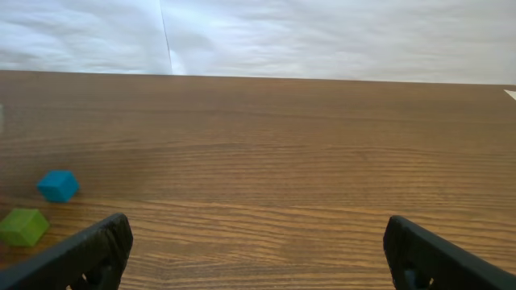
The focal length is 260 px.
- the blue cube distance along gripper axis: 16.8 cm.
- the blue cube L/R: Left.
